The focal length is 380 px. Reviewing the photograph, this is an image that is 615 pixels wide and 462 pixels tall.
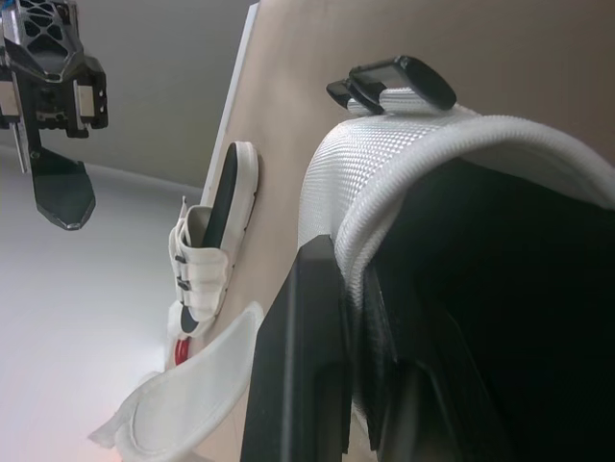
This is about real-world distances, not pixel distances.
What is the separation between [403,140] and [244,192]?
1.188ft

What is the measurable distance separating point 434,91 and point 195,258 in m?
0.386

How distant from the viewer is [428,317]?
0.205 ft

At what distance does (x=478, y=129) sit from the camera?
0.067m

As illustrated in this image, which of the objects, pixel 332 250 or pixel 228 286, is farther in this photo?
pixel 228 286

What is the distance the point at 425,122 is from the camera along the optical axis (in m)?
0.081

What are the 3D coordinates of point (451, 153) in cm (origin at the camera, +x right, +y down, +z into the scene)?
(2.5, -1.3, 6.7)

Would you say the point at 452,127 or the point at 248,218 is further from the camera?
the point at 248,218

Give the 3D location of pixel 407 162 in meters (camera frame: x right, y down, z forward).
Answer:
(0.018, -0.012, 0.069)

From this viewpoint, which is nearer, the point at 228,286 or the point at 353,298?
the point at 353,298

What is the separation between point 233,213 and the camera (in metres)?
0.430

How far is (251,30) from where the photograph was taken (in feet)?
2.431

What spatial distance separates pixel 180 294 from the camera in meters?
0.474

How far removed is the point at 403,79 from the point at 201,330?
48.2 centimetres

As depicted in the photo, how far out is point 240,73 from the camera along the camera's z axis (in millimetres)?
760

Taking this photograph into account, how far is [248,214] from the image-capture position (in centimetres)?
44.1

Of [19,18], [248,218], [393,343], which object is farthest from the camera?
[248,218]

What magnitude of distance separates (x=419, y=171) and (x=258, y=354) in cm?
4.3

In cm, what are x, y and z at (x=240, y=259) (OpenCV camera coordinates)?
(-9.0, 3.9, 48.3)

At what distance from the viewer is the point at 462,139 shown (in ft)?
0.218

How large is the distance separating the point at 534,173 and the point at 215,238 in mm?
407

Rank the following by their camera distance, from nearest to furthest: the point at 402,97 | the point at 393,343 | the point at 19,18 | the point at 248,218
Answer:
the point at 393,343 < the point at 402,97 < the point at 19,18 < the point at 248,218

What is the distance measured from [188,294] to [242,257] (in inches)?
3.10
